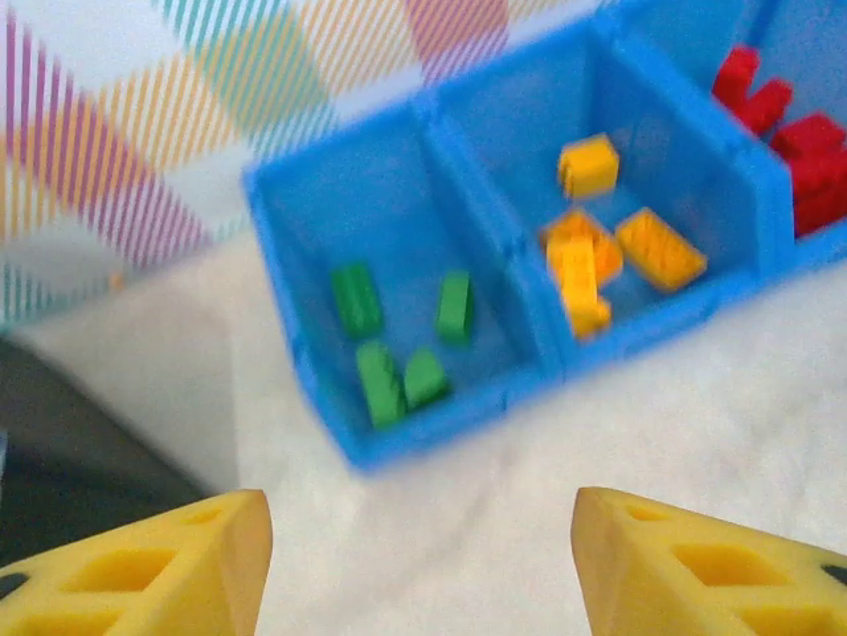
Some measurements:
Operator: If the yellow lego at <668, 261> were mistakenly moved to exactly where the tall green studded brick at <454, 321> is, would it shift to the right or left?
Robot: left
Operator: Which object has less sideways clearance from the picture's right border, the green lego at <357, 298> or the yellow lego at <668, 261>?
Robot: the yellow lego
Operator: Was the camera aimed too far right to have the blue bin at <798, 36> centred?
Robot: no
Operator: Which side edge, right or left, would the blue bin at <798, 36> leave the frame through if it took the longest horizontal path out?
Robot: left
